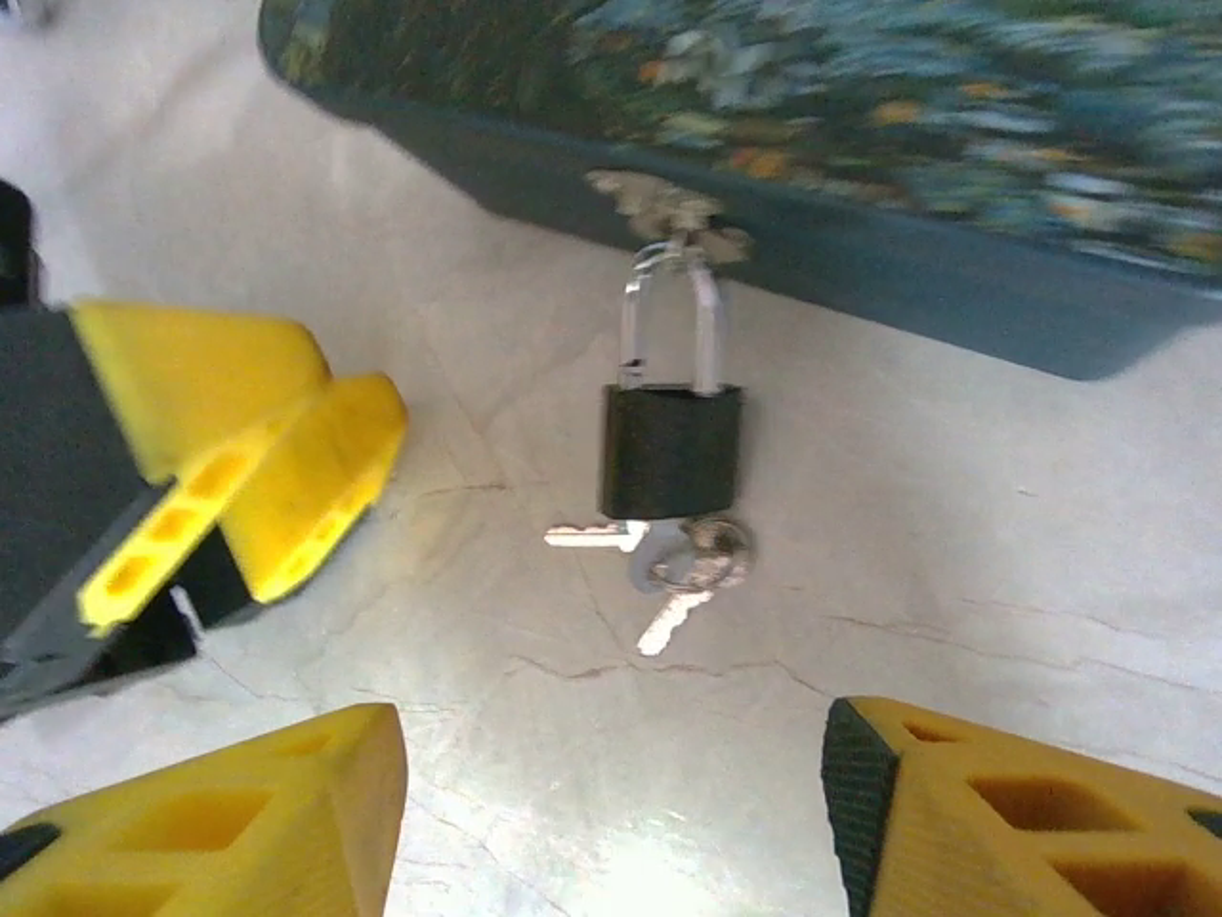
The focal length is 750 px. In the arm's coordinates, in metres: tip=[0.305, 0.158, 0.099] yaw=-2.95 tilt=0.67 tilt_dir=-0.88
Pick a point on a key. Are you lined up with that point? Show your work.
Key: pixel (669, 616)
Spot straight below the gripper: (748, 651)
Gap right in the picture ≈ -0.019 m
Gap up in the picture ≈ 0.008 m
Picture right, in the arm's axes = (cos(yaw), sin(yaw)) = (cos(-2.95), sin(-2.95)) = (-0.982, -0.190)
Picture up, in the arm's axes = (-sin(yaw), cos(yaw)) = (0.190, -0.982)
Move = gap right × picture right + gap up × picture up = -0.019 × (-0.982, -0.190) + 0.008 × (0.190, -0.982) = (0.020, -0.004) m
New position = tip + move = (0.305, 0.158) + (0.020, -0.004) = (0.325, 0.154) m
Length of the move = √(0.020² + (-0.004)²) = 0.02040 m
Lined up (within 0.02 m)? 0.02040 ≥ 0.02, so no
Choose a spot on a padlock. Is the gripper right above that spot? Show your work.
Padlock: pixel (669, 449)
Spot straight below the gripper: (748, 651)
Gap right in the picture ≈ -0.010 m
Gap up in the picture ≈ 0.045 m
Picture right, in the arm's axes = (cos(yaw), sin(yaw)) = (cos(-2.95), sin(-2.95)) = (-0.982, -0.190)
Picture up, in the arm's axes = (-sin(yaw), cos(yaw)) = (0.190, -0.982)
Move = gap right × picture right + gap up × picture up = -0.010 × (-0.982, -0.190) + 0.045 × (0.190, -0.982) = (0.018, -0.042) m
New position = tip + move = (0.305, 0.158) + (0.018, -0.042) = (0.323, 0.116) m
Length of the move = √(0.018² + (-0.042)²) = 0.046 m
Lined up (within 0.02 m)? 0.046 ≥ 0.02, so no
